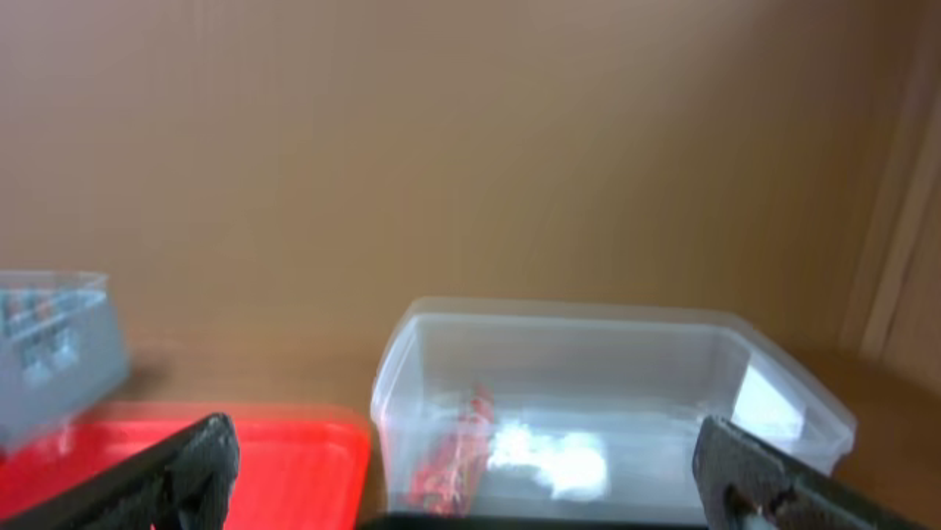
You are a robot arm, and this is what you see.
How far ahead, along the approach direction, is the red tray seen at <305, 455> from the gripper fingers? Still 24.1 centimetres.
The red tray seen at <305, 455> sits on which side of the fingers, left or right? From what I can see, left.
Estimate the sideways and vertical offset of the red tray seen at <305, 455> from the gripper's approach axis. You'd move 14.5 centimetres left and 25.9 centimetres down.
